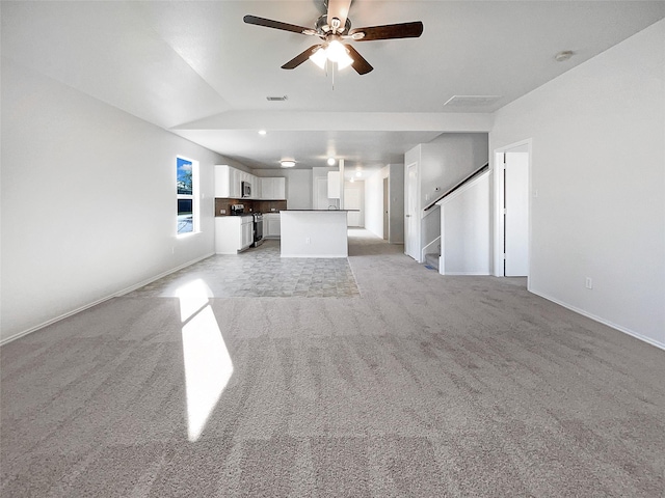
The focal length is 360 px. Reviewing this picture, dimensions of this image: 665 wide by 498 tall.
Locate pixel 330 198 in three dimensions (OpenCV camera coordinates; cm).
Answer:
(-5, -147, 1056)

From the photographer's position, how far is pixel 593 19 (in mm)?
2865

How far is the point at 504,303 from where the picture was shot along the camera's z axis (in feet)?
13.7

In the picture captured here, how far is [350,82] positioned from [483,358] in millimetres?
3364

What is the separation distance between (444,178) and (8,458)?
7132 millimetres

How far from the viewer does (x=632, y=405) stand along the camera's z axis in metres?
2.00

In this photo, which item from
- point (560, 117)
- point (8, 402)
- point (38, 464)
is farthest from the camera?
point (560, 117)

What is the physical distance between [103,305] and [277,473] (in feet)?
11.6

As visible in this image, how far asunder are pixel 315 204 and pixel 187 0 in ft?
28.5

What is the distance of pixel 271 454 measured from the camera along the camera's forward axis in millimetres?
1598

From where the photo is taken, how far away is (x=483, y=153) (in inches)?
285

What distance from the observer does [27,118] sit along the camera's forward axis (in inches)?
125

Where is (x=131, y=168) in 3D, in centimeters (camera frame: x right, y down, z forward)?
(-269, -108, 486)

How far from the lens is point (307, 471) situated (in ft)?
4.91

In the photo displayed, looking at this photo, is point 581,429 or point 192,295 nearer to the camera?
point 581,429

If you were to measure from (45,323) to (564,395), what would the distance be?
4.25 meters

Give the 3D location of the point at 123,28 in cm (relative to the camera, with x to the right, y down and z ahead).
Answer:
(-175, -185, 304)

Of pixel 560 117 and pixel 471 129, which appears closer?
pixel 560 117

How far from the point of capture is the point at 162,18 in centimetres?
286

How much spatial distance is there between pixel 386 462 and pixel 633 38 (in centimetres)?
391

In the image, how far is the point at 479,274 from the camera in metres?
5.94

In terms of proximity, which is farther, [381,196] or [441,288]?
[381,196]

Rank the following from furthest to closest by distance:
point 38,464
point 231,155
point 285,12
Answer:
point 231,155 → point 285,12 → point 38,464
